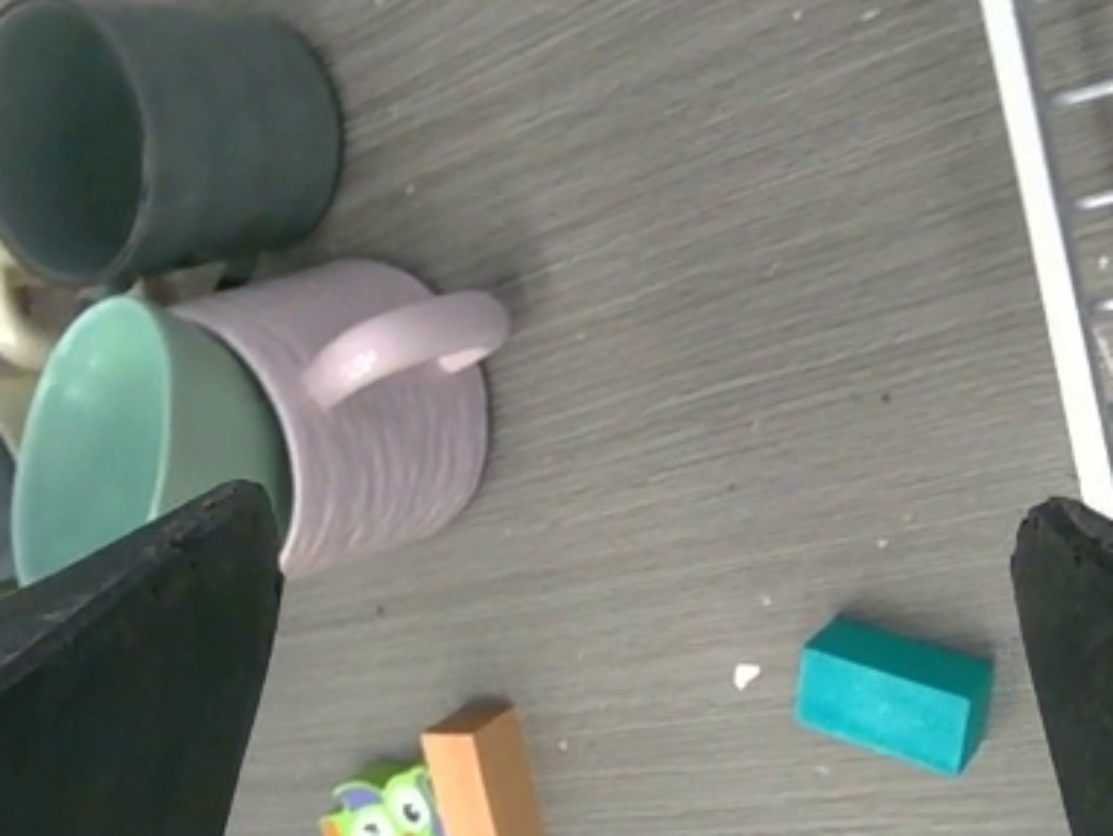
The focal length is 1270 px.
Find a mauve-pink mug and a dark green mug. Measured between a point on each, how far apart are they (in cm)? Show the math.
Mauve-pink mug: at (360, 349), depth ≈ 35.6 cm
Dark green mug: at (153, 109), depth ≈ 36.8 cm
Offset across the image ≈ 9.5 cm
Depth offset = 36.8 − 35.6 = 1.2 cm
Straight-line distance = √(offset across the image² + depth offset²) = √(9.5² + 1.2²) = 9.6 cm
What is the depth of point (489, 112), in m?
0.41
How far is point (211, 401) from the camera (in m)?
0.35
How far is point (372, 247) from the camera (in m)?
0.45
